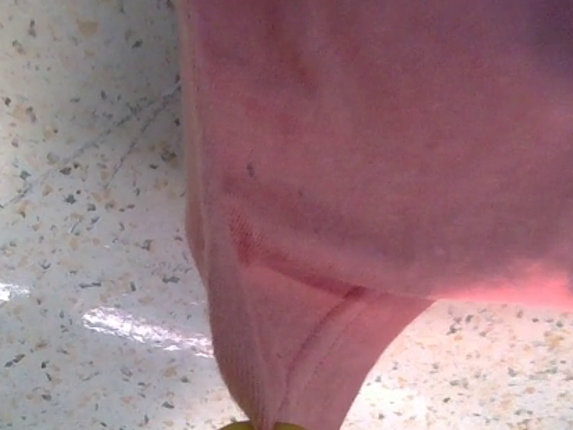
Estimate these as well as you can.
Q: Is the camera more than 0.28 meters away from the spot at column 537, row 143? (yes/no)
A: no
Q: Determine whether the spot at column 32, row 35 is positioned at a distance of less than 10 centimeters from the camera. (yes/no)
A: no
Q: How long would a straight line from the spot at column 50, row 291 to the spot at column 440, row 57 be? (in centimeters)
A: Measured point to point, the spot at column 50, row 291 and the spot at column 440, row 57 are 13.4 centimeters apart.
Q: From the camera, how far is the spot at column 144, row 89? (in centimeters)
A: From the viewpoint of this photo, the spot at column 144, row 89 is 15.1 centimeters away.
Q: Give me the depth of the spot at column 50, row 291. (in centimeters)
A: Looking through the camera, the spot at column 50, row 291 is about 15.8 centimeters away.
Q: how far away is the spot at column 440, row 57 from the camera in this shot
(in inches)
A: From where the picture was taken, the spot at column 440, row 57 is about 6.3 inches away.
